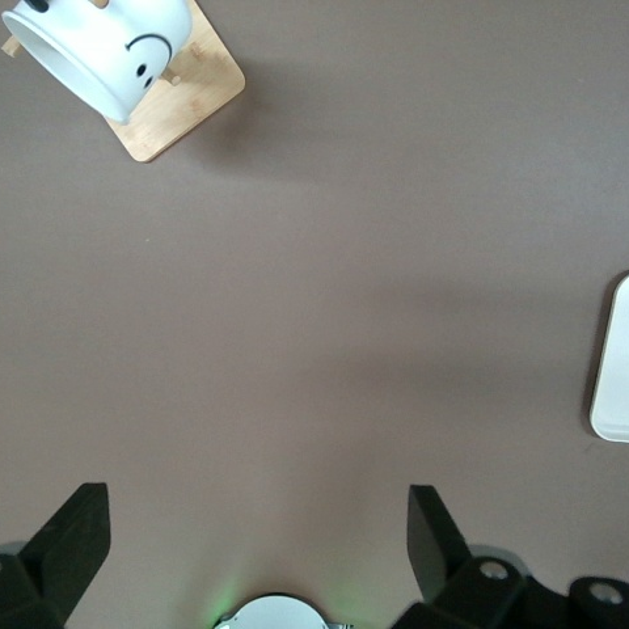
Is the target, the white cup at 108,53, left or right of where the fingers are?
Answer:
Left.
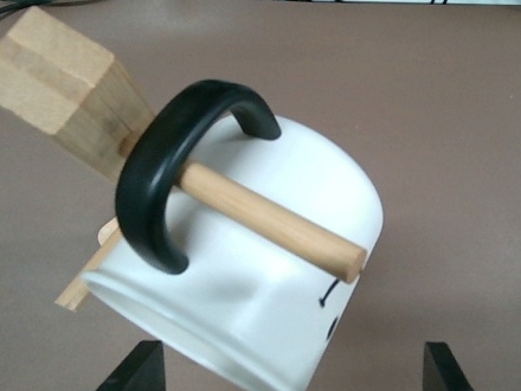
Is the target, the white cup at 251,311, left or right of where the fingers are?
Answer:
Left.
